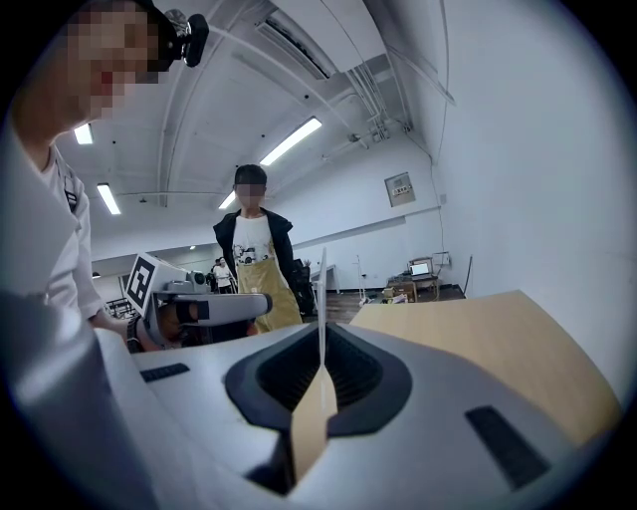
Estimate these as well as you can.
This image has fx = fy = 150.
Checking the spot at pixel (403, 174) against the spot at pixel (187, 231), the one with less depth is the spot at pixel (403, 174).
Comparing the spot at pixel (187, 219) and the spot at pixel (247, 138), the more distant object is the spot at pixel (187, 219).
For the spot at pixel (202, 134) versus the spot at pixel (318, 206), the deeper object is the spot at pixel (318, 206).
In camera coordinates, the spot at pixel (413, 272) has a depth of 2.3 metres.
